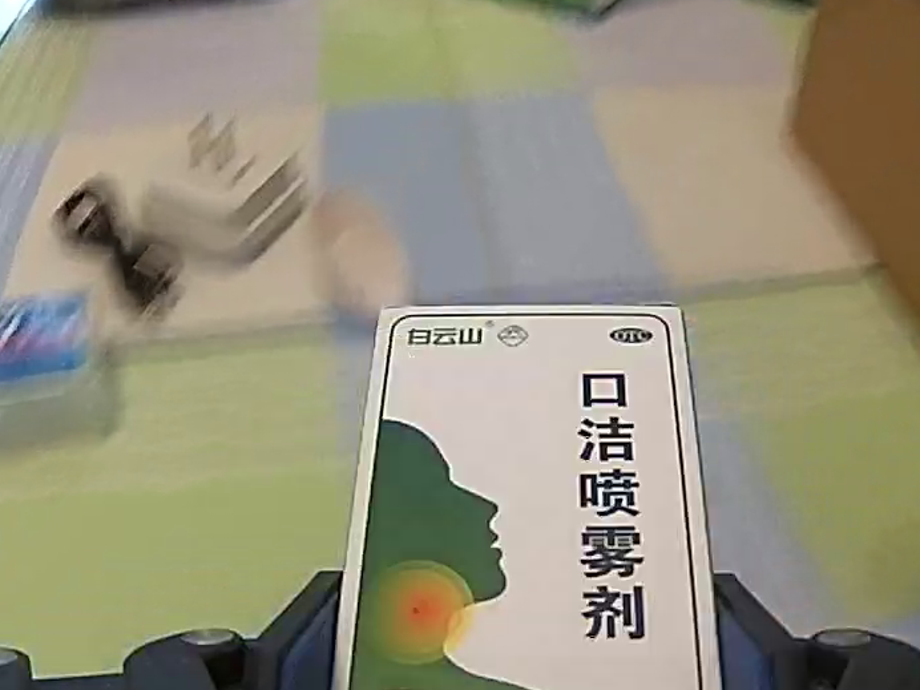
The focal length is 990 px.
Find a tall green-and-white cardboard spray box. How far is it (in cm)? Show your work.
Position in the image: (527, 569)
Edges: (343, 596), (713, 584)
Size in the image = √((713 - 343)² + (596 - 584)²) = 370 px
Actual size ≈ 5.3 cm
Distance from the camera = focal length × actual size / size in the image = 990 × 5.3 / 370 = 14.2 cm
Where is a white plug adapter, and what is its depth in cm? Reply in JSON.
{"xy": [208, 213], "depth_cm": 40.4}
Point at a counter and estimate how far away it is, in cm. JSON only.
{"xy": [43, 543], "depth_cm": 30.5}
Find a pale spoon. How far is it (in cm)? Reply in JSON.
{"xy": [366, 257], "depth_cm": 41.0}
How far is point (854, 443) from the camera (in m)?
0.367
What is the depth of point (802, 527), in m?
0.335
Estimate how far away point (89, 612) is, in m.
0.288
